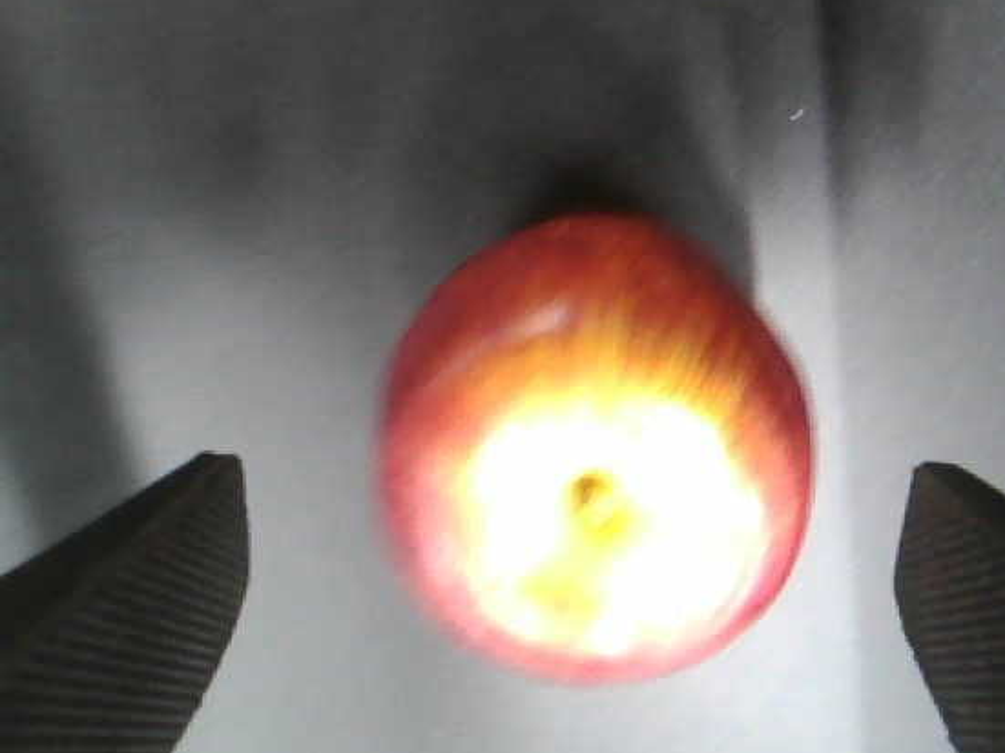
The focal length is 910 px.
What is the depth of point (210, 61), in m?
0.191
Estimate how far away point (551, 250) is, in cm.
14.2
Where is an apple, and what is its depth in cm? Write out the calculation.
Location: (593, 451)
Endpoints: (594, 214), (594, 682)
Size in pixels = 682 - 214 = 468 px
True size ≈ 7.6 cm
Distance = focal length × true size / size in pixels = 910 × 7.6 / 468 = 14.8 cm
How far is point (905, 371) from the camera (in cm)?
20.7
